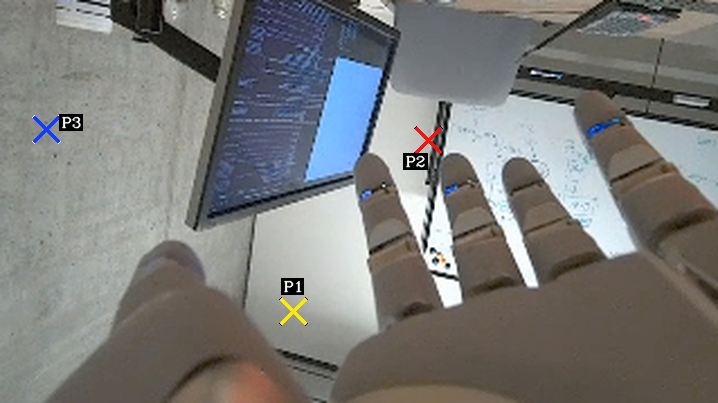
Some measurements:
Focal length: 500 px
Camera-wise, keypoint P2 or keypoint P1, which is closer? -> keypoint P2
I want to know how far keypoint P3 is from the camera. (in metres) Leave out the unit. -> 1.26
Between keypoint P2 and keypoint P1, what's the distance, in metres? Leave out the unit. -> 1.09
